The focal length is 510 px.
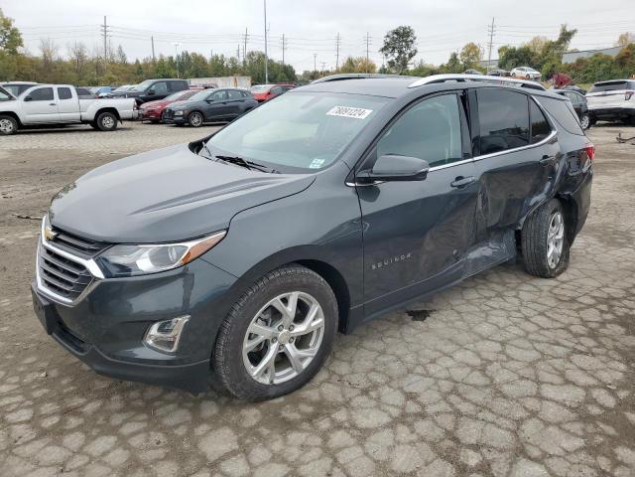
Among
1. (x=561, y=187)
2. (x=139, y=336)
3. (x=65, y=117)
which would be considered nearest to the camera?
(x=139, y=336)

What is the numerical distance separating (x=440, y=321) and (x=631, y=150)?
12.5 m

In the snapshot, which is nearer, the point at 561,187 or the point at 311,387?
the point at 311,387

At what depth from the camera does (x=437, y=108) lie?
3.48 meters

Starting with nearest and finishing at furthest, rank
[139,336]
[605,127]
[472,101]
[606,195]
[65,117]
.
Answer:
[139,336], [472,101], [606,195], [65,117], [605,127]

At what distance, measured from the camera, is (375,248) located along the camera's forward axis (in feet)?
9.80

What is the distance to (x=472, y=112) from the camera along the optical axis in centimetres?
369

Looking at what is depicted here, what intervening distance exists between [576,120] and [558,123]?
50 centimetres

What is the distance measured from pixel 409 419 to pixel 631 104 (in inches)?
788

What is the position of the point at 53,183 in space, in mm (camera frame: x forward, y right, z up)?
(8555, -4434, 923)

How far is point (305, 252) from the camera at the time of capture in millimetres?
2641

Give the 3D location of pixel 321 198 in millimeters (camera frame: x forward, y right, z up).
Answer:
(2770, 24, 218)

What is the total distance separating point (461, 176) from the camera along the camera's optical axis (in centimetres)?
349

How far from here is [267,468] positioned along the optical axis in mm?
2316

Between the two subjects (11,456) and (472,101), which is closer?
(11,456)

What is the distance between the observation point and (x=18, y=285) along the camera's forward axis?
4324mm

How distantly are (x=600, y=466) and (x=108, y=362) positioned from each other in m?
2.33

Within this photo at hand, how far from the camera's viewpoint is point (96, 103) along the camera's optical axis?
17266 millimetres

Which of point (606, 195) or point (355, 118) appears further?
point (606, 195)

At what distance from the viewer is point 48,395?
2.86 metres

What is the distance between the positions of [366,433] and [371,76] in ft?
9.23

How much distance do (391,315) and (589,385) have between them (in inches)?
54.2

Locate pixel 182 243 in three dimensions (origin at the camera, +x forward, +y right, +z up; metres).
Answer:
(2.34, -0.62, -0.03)
